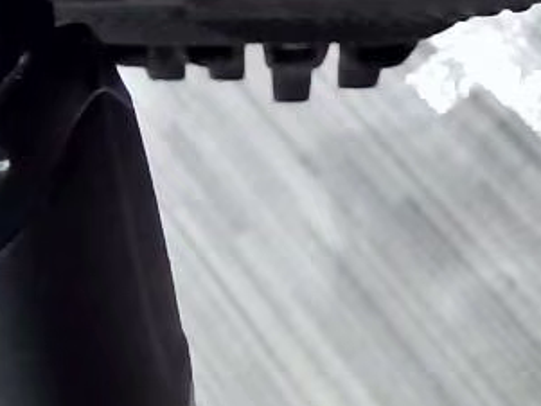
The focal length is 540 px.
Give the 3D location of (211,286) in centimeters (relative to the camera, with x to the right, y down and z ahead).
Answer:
(-9.7, 13.3, 89.3)

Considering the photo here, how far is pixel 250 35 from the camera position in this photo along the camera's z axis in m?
0.073

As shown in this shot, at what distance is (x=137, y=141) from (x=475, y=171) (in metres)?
0.637

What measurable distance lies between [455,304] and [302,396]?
300 millimetres

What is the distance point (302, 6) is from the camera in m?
0.067

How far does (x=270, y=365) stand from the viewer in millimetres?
905

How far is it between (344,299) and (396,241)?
0.399ft

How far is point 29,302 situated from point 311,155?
26.93 inches

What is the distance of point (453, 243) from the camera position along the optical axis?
0.704 metres

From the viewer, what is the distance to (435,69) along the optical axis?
2.062 ft

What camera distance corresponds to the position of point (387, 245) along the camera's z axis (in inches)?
29.14

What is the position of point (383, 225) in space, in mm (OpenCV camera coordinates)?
(144, 27, 732)

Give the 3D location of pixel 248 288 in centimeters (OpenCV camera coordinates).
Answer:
(-3.5, 12.9, 86.4)

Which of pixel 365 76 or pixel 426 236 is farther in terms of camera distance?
pixel 426 236

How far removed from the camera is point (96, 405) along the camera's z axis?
0.214ft

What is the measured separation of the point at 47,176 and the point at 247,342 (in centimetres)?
88.0

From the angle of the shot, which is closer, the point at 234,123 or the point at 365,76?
the point at 365,76

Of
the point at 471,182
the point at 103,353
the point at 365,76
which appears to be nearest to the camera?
the point at 103,353

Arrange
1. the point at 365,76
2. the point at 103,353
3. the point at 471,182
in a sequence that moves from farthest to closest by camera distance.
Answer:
1. the point at 471,182
2. the point at 365,76
3. the point at 103,353

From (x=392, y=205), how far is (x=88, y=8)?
677 mm

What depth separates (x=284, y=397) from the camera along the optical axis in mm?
918

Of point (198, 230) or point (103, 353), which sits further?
point (198, 230)

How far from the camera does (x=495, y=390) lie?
29.97 inches
